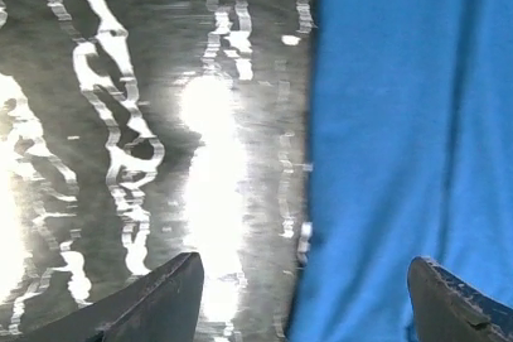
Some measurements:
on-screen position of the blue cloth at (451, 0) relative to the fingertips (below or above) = above
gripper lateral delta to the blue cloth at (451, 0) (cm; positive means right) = 9.0
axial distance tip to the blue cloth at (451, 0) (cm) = 22.3
